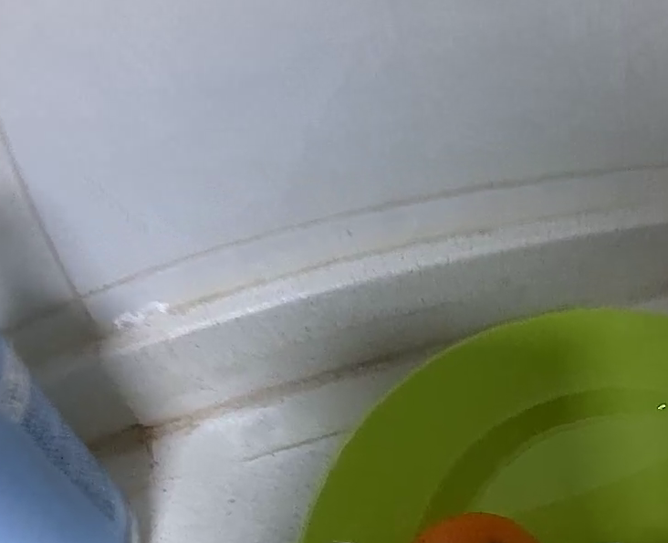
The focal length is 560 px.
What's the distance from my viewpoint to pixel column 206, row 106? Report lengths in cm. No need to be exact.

17

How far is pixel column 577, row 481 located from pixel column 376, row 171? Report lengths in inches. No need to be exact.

5

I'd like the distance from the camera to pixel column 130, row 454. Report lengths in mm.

218

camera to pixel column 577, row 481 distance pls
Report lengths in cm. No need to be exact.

17

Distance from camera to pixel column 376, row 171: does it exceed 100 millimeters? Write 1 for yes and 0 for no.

1

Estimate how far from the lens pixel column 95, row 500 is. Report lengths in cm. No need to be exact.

16

